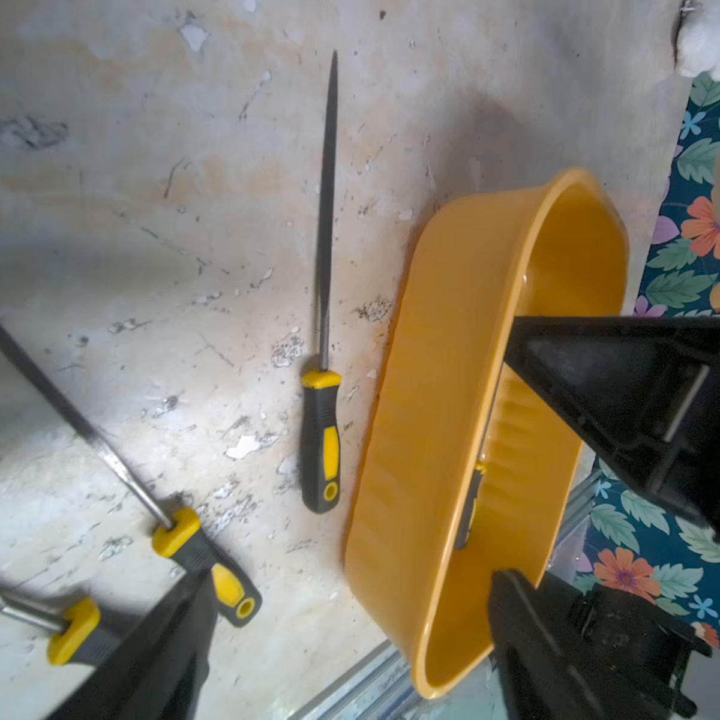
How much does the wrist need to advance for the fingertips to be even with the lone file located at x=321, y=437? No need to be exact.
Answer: 8 centimetres
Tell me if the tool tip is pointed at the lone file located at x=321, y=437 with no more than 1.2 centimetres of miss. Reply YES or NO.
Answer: NO
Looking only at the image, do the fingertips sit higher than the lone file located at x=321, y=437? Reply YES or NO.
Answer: NO
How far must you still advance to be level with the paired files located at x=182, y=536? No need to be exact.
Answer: 4 centimetres
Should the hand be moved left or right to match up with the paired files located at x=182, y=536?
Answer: left
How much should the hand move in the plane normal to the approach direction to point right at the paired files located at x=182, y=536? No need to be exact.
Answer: 6 centimetres to the left and 3 centimetres down
